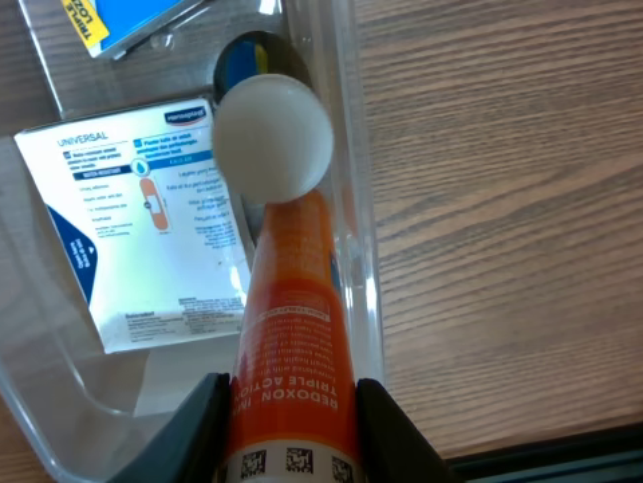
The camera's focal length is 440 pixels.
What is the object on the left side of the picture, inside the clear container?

A box of plasters

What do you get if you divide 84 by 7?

It's 12

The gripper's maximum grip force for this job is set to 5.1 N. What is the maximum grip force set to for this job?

The maximum grip force is set to 5.1 N.

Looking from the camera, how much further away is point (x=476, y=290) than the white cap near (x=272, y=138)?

The gap is 0.164m.

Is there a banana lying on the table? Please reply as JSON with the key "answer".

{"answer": "no"}

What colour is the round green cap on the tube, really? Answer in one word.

White

